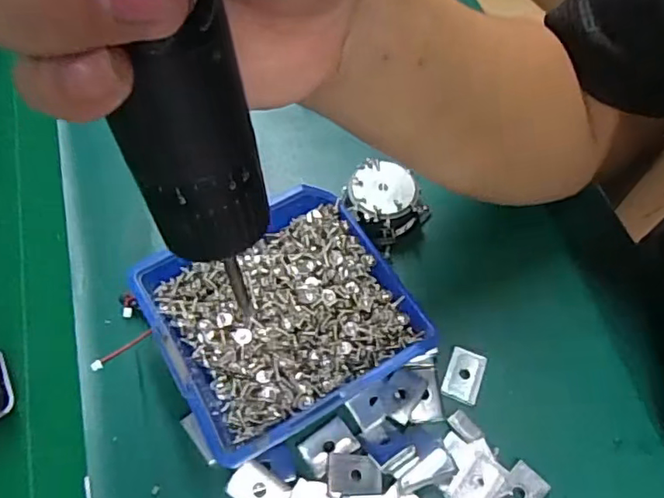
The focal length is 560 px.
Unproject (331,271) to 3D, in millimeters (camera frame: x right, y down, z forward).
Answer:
(0, 12, 301)

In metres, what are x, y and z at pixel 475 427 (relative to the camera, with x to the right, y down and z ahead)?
(0.077, 0.096, 0.302)

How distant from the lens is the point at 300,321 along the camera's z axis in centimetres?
29.1

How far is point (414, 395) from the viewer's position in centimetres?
30.5

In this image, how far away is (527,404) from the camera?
313 millimetres

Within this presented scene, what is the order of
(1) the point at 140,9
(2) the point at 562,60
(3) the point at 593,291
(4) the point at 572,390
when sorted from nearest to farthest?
1. (1) the point at 140,9
2. (2) the point at 562,60
3. (4) the point at 572,390
4. (3) the point at 593,291

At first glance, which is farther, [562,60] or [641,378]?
[641,378]

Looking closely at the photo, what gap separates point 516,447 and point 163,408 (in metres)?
0.19

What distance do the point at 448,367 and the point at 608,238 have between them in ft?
0.49

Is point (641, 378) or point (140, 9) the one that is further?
point (641, 378)

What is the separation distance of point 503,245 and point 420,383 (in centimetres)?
11.4

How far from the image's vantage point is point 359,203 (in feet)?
1.12

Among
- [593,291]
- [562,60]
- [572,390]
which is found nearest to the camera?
[562,60]

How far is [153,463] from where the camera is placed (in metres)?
0.29

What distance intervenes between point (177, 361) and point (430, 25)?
17.7cm

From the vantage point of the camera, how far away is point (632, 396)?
1.046 ft

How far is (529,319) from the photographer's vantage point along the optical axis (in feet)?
1.13

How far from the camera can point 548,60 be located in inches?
10.98

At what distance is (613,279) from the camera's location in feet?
1.18

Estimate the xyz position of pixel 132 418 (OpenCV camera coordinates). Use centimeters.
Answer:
(-10.8, 9.1, 30.5)

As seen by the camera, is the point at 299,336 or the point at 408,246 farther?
the point at 408,246
